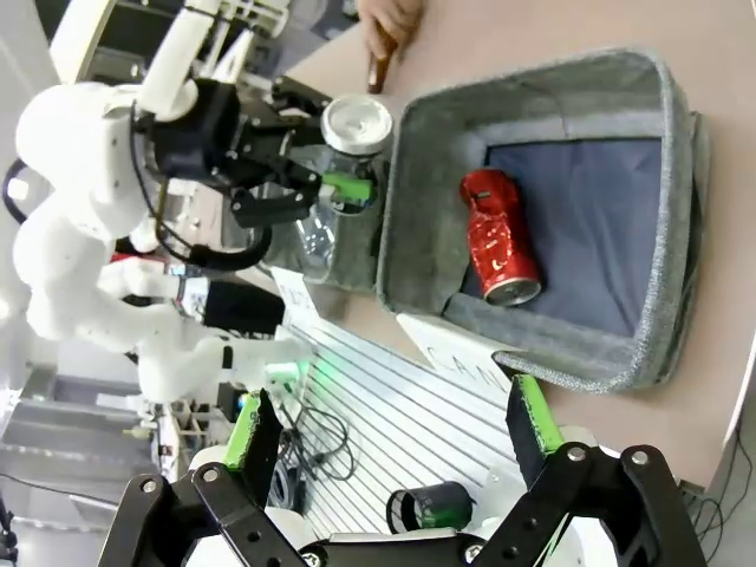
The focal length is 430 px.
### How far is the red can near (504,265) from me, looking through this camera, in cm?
36 cm

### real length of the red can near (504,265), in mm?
130 mm

